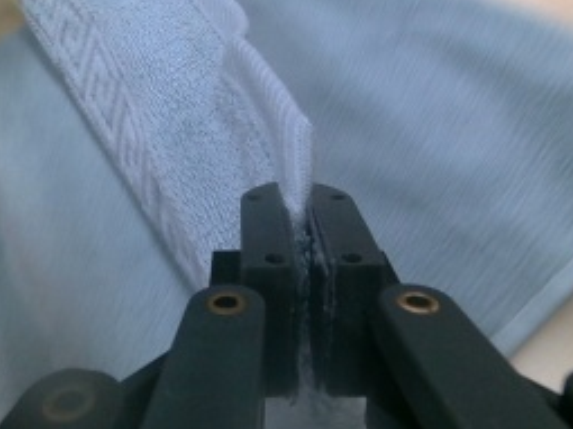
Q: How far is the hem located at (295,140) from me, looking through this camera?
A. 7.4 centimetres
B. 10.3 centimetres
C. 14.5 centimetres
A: C. 14.5 centimetres
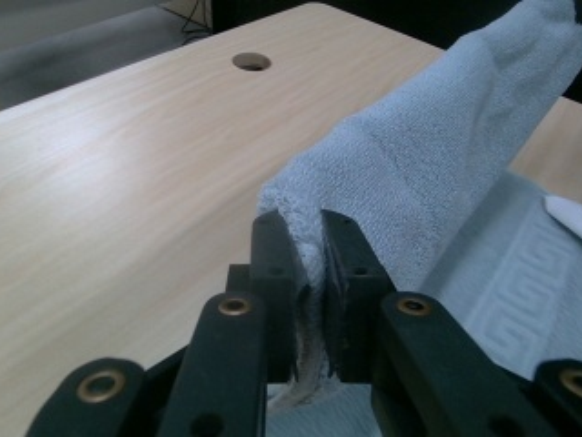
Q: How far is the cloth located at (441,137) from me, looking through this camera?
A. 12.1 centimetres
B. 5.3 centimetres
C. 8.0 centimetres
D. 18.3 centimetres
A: D. 18.3 centimetres
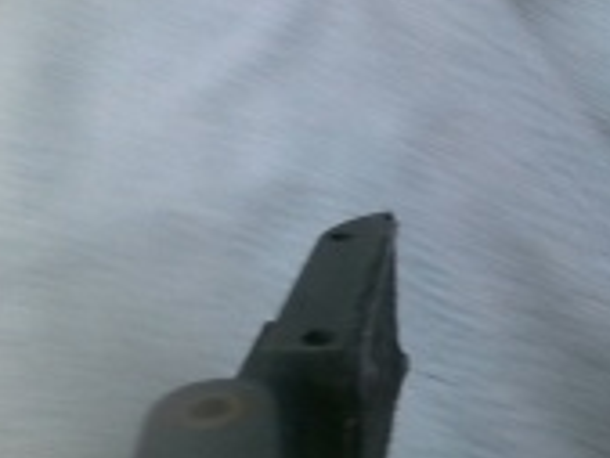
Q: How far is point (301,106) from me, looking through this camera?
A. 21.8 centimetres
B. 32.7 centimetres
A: A. 21.8 centimetres
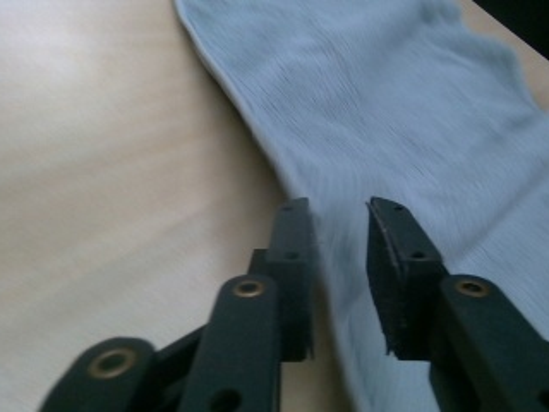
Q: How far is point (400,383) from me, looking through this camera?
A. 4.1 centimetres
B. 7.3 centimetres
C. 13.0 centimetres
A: C. 13.0 centimetres
